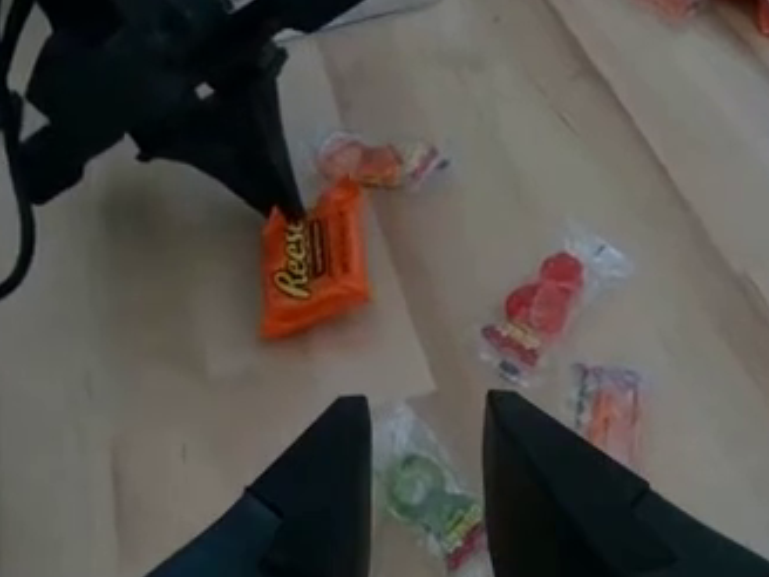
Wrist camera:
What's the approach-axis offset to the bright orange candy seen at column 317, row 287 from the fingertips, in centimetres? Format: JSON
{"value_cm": 21.5}

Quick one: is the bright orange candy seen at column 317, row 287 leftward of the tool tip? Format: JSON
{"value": true}

